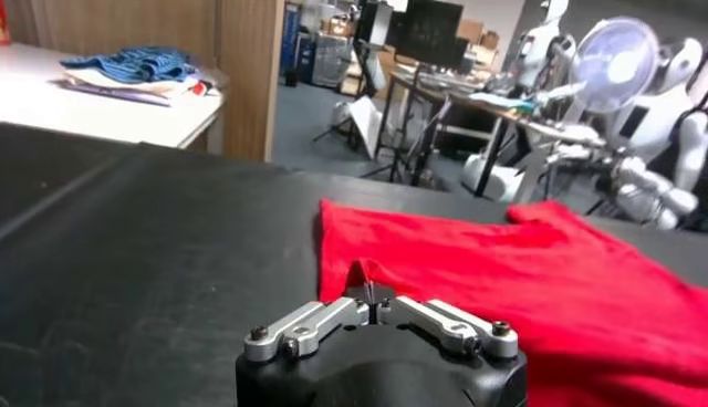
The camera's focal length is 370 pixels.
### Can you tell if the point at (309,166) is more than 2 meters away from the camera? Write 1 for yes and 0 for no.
1

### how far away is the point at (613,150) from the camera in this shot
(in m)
1.536 meters

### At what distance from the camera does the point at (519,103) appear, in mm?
1808 millimeters

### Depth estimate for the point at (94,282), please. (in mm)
284 millimeters

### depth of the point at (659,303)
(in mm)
414 millimeters

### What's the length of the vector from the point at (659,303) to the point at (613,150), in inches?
54.9 inches

